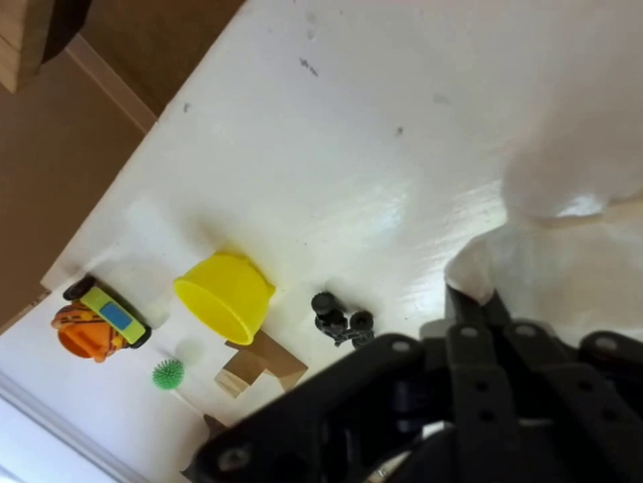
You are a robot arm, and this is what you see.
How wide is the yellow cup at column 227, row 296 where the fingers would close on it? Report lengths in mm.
53 mm.
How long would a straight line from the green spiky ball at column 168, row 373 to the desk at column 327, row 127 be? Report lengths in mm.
557 mm.
